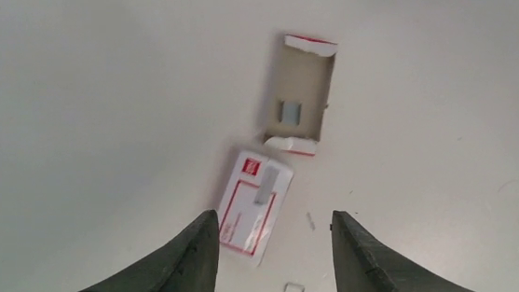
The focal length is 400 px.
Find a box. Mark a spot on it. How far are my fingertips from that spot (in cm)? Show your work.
Where the fingertips would meet: pixel (275, 221), depth ≈ 14.9 cm
Box: pixel (259, 179), depth ≈ 25.9 cm
Ahead = object depth - fingertip depth = 25.9 - 14.9 = 11.0 cm
Right of the fingertips ≈ -1.2 cm
Down from the fingertips ≈ -1.4 cm
Distance = sqrt(ahead^2 + right^2 + down^2) = sqrt(11.0^2 + (-1.2)^2 + (-1.4)^2) = 11.2 cm
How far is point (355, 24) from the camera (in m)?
0.295
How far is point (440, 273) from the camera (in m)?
0.290
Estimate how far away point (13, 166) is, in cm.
25.0
